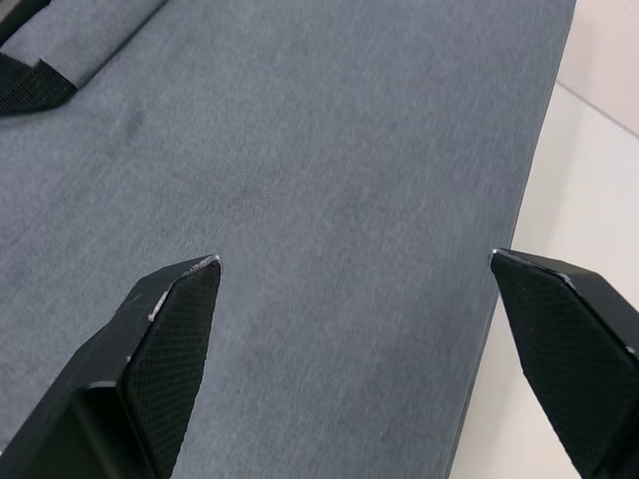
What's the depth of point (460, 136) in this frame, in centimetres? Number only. 21.8
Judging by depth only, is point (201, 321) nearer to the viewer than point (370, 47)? Yes.
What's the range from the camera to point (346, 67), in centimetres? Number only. 22.4
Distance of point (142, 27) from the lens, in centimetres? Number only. 21.4
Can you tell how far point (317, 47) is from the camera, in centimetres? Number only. 22.6
